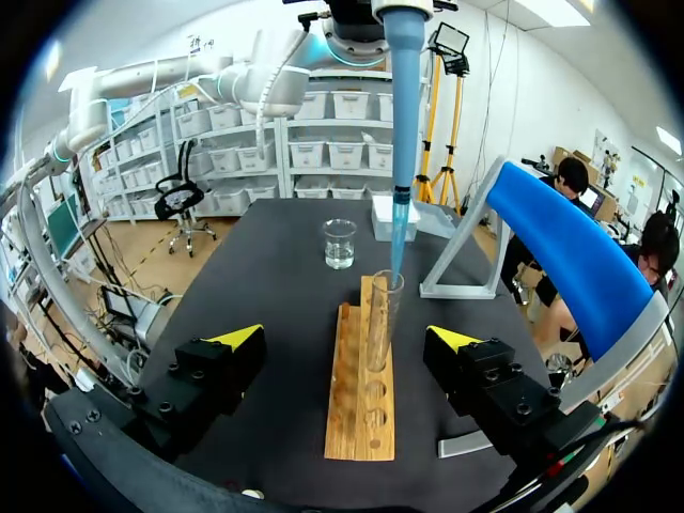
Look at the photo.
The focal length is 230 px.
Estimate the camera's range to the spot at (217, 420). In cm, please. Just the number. 19.9
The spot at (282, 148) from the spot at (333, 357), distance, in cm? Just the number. 179.1
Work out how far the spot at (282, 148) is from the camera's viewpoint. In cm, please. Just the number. 168.9
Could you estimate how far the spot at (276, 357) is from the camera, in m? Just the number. 0.296
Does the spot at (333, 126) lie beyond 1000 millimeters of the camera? yes
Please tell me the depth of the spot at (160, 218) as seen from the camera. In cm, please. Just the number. 140.0
